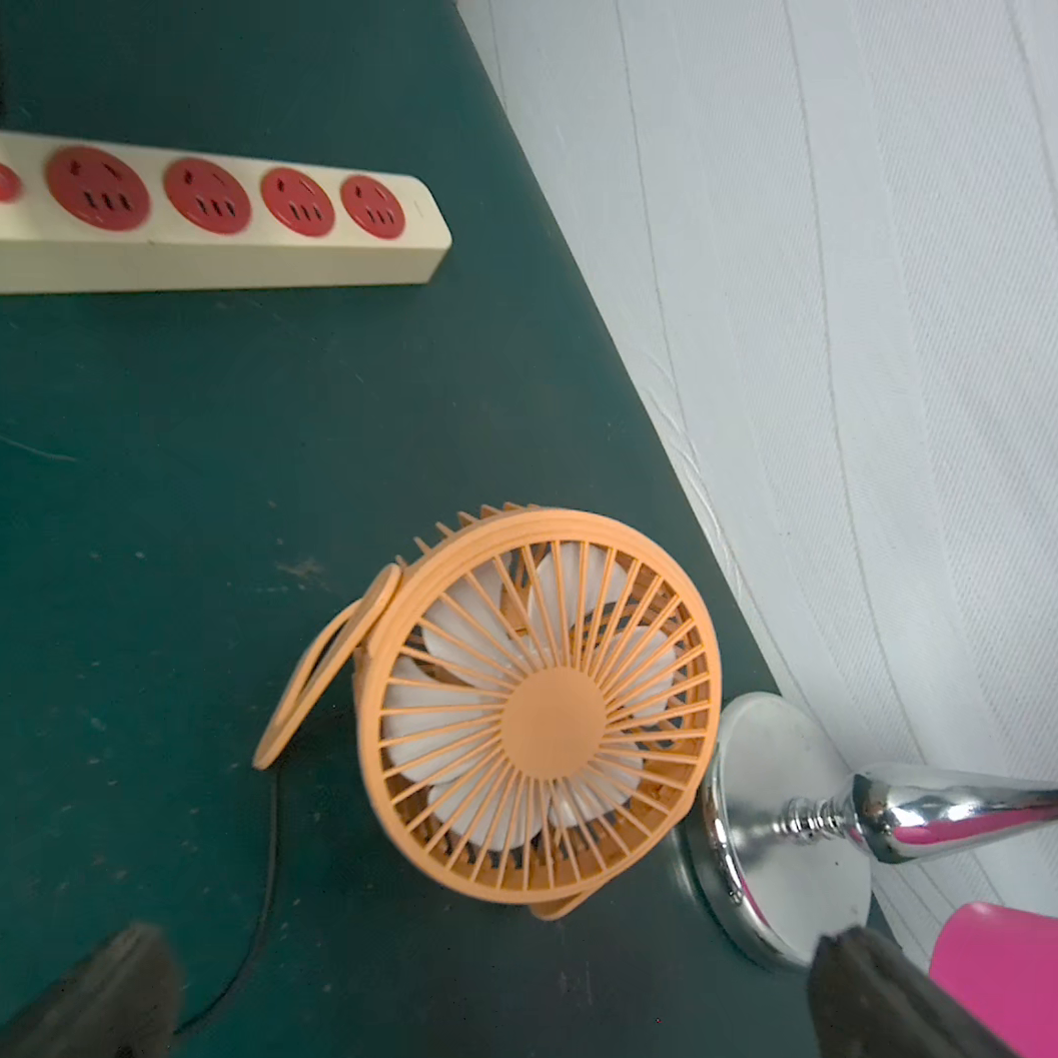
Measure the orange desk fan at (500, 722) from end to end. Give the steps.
Real size ~ 12.8 cm
Edges: (413, 862), (625, 525)
Size in the image = sqrt((625 - 413)**2 + (862 - 525)**2) = 398 px
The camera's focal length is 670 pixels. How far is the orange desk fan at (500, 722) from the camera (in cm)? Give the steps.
Distance = focal length * real size / size in the image = 670 * 12.8 / 398 = 21.5 cm
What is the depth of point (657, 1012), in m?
0.34
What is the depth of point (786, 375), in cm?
45.3
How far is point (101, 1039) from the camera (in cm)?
8.1
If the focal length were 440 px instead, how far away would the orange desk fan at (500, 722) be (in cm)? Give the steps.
Distance = focal length * real size / size in the image = 440 * 12.8 / 398 = 14.2 cm
